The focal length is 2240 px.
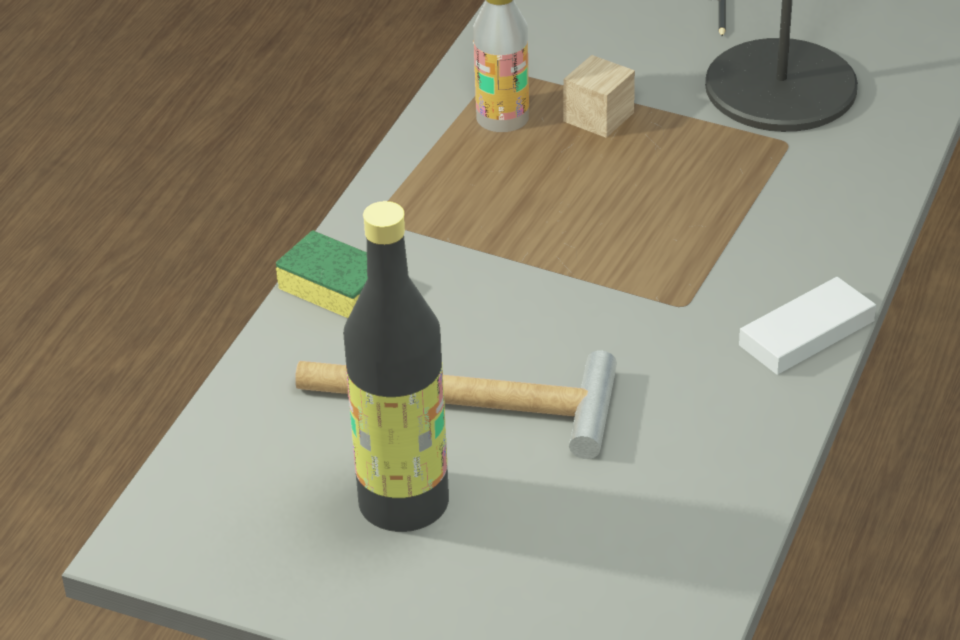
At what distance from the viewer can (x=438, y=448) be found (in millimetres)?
1802

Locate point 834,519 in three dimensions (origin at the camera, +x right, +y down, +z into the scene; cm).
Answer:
(46.4, 26.1, 293.2)

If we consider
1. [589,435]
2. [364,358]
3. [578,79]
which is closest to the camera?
[364,358]

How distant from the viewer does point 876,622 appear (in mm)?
2794

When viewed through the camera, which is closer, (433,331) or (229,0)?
(433,331)

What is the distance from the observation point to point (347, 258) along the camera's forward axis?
2.06 meters

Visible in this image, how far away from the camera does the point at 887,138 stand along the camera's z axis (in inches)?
87.95

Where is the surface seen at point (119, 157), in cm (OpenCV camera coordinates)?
(-57.7, -26.0, 358.5)

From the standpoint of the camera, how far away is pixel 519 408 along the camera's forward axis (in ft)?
6.34

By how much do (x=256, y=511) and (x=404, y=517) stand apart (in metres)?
0.13

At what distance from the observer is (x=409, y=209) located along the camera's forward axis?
2.17 meters

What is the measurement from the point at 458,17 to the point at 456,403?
79.39 inches

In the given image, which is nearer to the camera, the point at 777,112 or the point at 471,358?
the point at 471,358

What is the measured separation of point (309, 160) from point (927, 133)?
1510mm

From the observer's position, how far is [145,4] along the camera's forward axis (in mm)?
3929

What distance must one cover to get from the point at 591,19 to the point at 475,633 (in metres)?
0.88

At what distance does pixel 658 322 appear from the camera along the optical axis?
203.0 centimetres
